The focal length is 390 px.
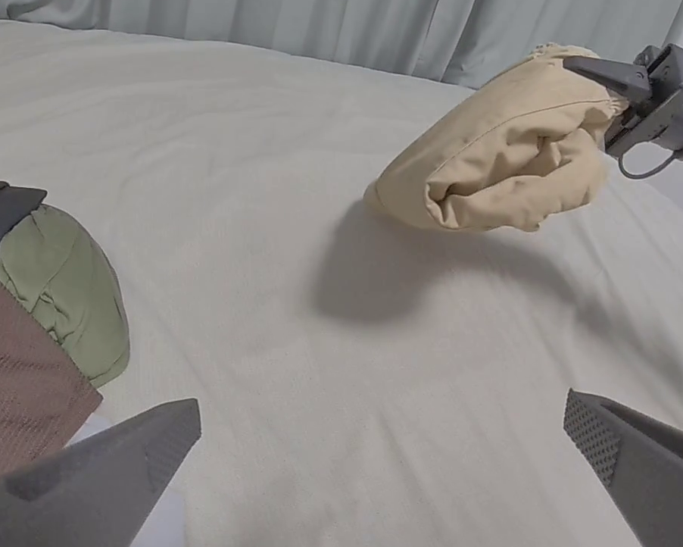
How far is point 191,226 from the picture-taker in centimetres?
36.5

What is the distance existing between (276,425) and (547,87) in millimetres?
286

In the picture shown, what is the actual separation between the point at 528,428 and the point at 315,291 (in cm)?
20.8

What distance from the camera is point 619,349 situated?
1.207ft

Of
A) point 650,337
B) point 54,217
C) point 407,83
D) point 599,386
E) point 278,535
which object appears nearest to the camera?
point 278,535

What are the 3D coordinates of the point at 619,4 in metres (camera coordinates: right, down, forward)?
(1.187, -1.113, 1.175)

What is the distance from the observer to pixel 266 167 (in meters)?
0.48

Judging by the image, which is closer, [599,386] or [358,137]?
[599,386]

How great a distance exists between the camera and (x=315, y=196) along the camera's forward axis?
458 mm

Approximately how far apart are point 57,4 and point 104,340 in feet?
3.47

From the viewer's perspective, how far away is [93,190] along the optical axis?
1.185ft

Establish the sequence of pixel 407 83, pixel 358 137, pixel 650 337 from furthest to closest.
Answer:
pixel 407 83 > pixel 358 137 > pixel 650 337

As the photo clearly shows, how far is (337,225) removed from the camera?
423 mm

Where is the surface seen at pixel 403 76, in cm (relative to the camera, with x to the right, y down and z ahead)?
(19.5, -63.1, 115.4)

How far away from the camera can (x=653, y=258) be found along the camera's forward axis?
0.55m

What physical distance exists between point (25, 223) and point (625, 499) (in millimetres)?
357

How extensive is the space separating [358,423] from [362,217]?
24.7 cm

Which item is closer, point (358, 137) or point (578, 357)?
point (578, 357)

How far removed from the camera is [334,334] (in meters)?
0.32

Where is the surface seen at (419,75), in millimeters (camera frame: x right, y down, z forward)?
(270, -688, 1240)

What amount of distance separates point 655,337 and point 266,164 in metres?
0.53

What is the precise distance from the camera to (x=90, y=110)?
0.48 m

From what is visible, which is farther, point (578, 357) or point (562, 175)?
point (578, 357)
